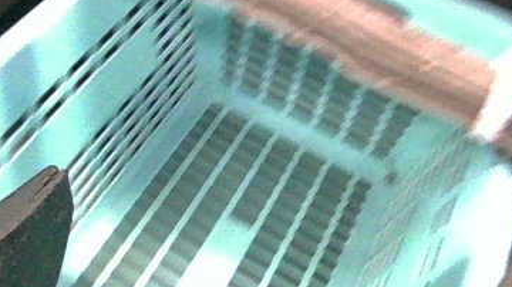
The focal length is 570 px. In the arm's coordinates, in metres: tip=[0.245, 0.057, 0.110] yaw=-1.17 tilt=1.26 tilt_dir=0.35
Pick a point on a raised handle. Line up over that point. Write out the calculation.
Raised handle: pixel (292, 6)
Going straight down, the gripper lands: below the picture
Error right in the picture ≈ 0.019 m
Error up in the picture ≈ 0.116 m
Picture right, in the arm's axes = (cos(yaw), sin(yaw)) = (cos(-1.17), sin(-1.17)) = (0.390, -0.921)
Picture up, in the arm's axes = (-sin(yaw), cos(yaw)) = (0.921, 0.390)
Move = error right × picture right + error up × picture up = 0.019 × (0.390, -0.921) + 0.116 × (0.921, 0.390) = (0.114, 0.028) m
Goal = tip + move = (0.245, 0.057) + (0.114, 0.028) = (0.359, 0.085) m
Length of the move = √(0.114² + 0.028²) = 0.117 m
Lined up already (within 0.02 m)? 0.117 ≥ 0.02, so no
